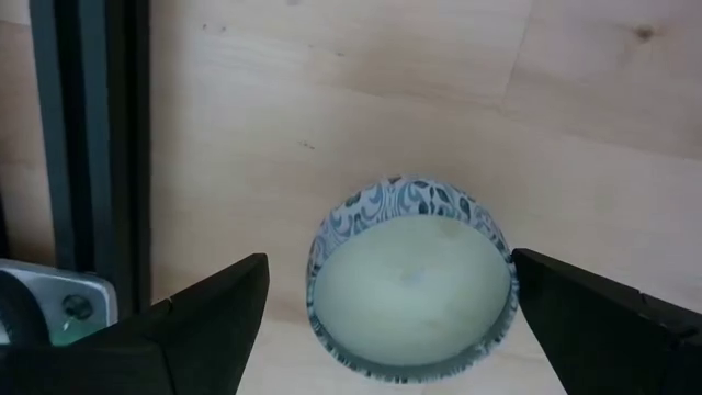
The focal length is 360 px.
Q: For this image, is the black frame rail @ <94, 143> less than 0.05m away from the camera? Answer yes or no.
A: no
Q: Out of the spot at pixel <592, 346> and the small patterned candle tin @ <411, 296>, which is closer in?
A: spot at pixel <592, 346>
Q: How far from the camera would you say the spot at pixel <335, 139> is, in m? Leave out the unit.
A: 0.116
Q: depth from camera for the spot at pixel <641, 61>
[m] Leave out the unit.
A: 0.101
Q: What's the depth of the spot at pixel <123, 258> in this frame, in m? Leave out the unit.
A: 0.121
Q: How far does the camera sit from the spot at pixel <585, 183>, in m? Leave out the unit.
A: 0.116
